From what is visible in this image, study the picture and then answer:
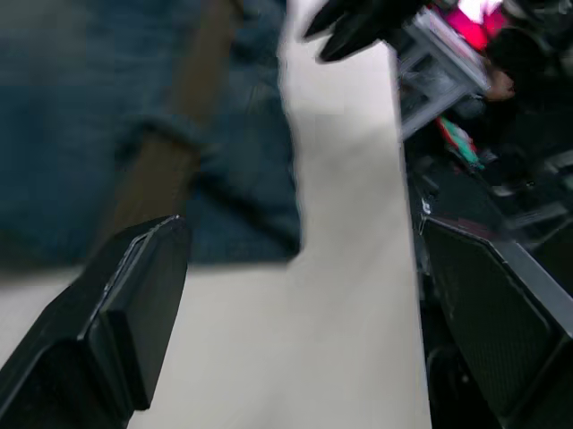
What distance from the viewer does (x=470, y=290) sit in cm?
7.6

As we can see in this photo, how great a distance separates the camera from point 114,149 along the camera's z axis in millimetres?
196

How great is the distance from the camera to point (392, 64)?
711mm

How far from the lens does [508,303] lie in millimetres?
64

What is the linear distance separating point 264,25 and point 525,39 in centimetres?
25.2

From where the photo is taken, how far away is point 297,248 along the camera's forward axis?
25.4 centimetres

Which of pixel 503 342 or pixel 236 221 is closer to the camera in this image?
pixel 503 342

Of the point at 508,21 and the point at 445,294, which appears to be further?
the point at 508,21

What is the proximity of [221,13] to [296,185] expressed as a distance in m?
0.179

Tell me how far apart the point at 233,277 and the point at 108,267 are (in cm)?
15.7

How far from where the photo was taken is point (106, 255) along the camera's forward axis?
0.223ft

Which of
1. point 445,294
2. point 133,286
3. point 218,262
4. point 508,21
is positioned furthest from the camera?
point 508,21

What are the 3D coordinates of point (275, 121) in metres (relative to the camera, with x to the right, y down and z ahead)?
(-0.009, -0.077, 0.302)

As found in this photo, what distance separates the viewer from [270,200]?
0.247 m

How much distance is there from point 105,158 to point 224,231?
0.252ft

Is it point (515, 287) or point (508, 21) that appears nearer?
point (515, 287)

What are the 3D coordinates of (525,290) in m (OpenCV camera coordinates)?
(0.042, 0.014, 0.061)

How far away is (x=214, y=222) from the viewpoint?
0.214m

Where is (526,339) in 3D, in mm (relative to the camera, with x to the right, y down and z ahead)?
(42, 22, 60)

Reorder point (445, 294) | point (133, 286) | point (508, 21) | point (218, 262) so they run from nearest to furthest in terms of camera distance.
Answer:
1. point (133, 286)
2. point (445, 294)
3. point (218, 262)
4. point (508, 21)

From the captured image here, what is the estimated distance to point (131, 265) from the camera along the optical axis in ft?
0.213

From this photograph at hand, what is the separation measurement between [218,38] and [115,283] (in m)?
0.292

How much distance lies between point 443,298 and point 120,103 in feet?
0.684
